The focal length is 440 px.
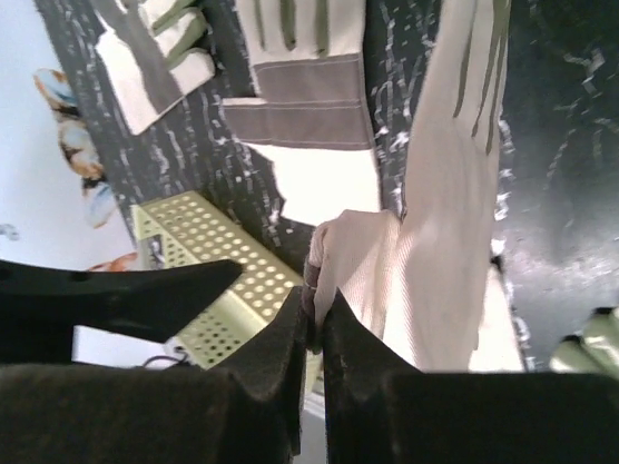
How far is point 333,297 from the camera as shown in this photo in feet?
0.407

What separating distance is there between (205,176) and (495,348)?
1.309 ft

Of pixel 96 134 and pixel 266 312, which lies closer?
pixel 266 312

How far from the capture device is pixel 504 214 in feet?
1.012

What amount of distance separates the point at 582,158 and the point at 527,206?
48mm

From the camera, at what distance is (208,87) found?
19.26 inches

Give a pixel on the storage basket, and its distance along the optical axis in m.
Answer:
[256,276], 0.494 m

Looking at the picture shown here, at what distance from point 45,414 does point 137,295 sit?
0.206 meters

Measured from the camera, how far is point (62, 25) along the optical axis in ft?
2.218

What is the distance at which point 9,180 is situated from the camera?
761mm

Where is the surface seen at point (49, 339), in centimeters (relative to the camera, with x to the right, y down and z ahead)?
(-12.7, 5.3, 21.5)

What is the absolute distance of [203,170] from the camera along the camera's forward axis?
56.9 centimetres

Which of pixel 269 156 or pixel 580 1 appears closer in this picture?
pixel 580 1

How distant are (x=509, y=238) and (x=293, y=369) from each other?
0.915 ft

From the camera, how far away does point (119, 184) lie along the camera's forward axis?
778 millimetres

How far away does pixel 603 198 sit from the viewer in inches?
10.25

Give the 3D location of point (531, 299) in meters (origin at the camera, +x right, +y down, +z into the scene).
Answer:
(0.168, 0.051, 0.321)

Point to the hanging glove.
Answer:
(449, 221)

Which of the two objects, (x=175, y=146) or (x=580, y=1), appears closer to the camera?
(x=580, y=1)
